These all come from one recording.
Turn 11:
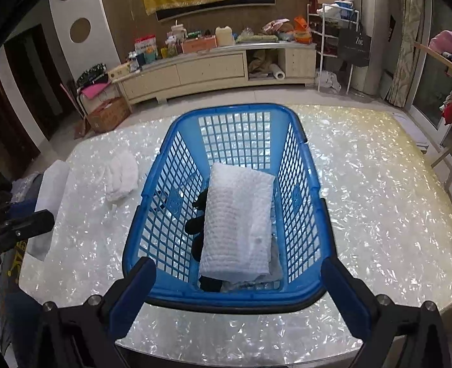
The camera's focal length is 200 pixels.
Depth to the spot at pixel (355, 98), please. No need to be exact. 137 cm
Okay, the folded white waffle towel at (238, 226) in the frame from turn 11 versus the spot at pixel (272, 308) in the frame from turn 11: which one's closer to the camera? the spot at pixel (272, 308) in the frame from turn 11
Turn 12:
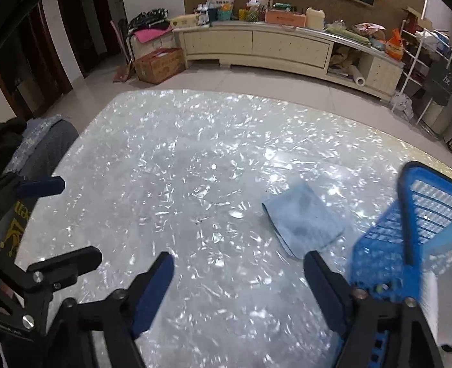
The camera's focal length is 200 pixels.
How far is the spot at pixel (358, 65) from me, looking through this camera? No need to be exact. 115 cm
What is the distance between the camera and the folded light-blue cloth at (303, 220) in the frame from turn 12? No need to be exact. 22 cm
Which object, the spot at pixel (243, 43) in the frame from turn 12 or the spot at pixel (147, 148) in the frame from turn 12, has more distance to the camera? the spot at pixel (243, 43) in the frame from turn 12
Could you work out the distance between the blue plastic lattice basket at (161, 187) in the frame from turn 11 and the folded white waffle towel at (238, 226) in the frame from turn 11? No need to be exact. 10 cm
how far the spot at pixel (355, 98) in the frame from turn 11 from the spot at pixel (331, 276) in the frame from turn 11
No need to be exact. 188 cm
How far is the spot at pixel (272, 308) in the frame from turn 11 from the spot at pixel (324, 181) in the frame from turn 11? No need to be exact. 28 cm
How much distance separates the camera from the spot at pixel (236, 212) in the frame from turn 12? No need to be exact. 24 cm
